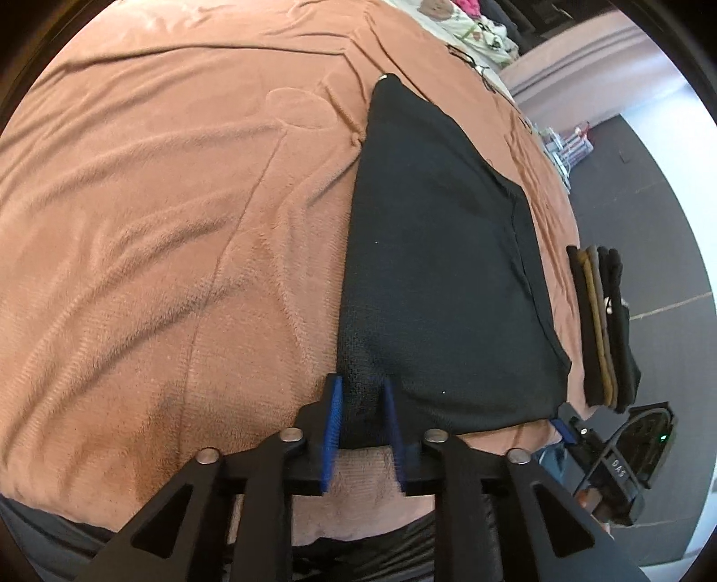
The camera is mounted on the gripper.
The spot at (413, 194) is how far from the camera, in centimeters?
18.9 centimeters
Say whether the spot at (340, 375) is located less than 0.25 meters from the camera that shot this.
yes
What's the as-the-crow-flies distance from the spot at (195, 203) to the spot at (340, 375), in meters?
0.108 meters
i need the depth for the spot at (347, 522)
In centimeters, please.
11.1 centimeters
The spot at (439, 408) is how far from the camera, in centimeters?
15.1 centimeters
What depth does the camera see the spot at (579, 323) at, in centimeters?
39.5 centimeters
